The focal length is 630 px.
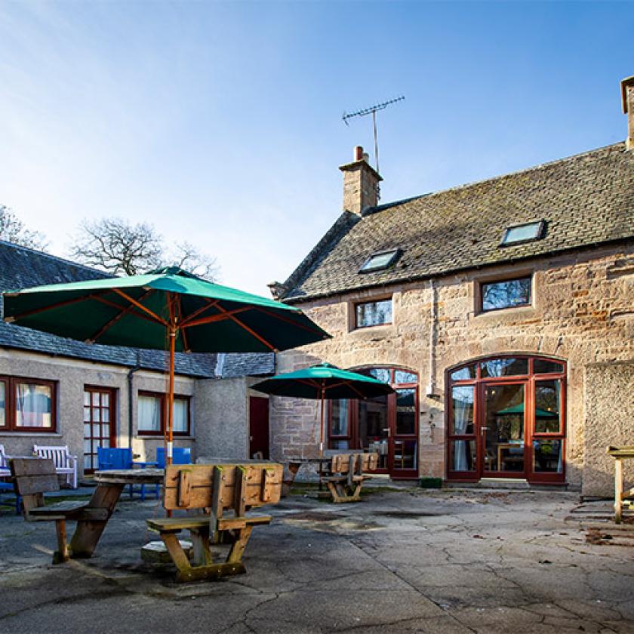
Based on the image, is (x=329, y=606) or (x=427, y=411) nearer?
(x=329, y=606)

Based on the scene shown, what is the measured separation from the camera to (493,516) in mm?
8719

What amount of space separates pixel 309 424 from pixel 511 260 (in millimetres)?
6334

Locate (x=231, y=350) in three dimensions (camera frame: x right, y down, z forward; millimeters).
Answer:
(-1032, 404, 7586)

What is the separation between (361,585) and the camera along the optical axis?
4734mm

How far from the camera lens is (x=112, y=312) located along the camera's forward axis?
21.8 ft

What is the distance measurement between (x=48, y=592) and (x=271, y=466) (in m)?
1.87

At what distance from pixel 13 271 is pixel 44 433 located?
388 centimetres

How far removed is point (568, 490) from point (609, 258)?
4.47 meters

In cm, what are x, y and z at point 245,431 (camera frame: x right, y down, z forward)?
(-179, 287, 1579)

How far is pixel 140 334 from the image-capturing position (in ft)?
23.6

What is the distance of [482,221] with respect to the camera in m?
14.9

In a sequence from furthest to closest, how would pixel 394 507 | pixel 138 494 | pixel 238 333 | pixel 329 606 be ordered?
pixel 138 494 → pixel 394 507 → pixel 238 333 → pixel 329 606

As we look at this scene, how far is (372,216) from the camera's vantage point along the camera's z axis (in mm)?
18125

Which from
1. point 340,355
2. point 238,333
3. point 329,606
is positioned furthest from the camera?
point 340,355

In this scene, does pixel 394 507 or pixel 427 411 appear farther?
pixel 427 411

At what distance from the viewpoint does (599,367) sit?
10430mm

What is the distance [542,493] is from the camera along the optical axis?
11.9 meters

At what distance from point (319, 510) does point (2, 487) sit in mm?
5067

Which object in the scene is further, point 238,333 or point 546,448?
point 546,448

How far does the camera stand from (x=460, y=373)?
1366cm

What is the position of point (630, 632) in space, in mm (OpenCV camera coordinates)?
(1825, 1834, 3666)

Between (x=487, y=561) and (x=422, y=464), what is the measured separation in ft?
27.1
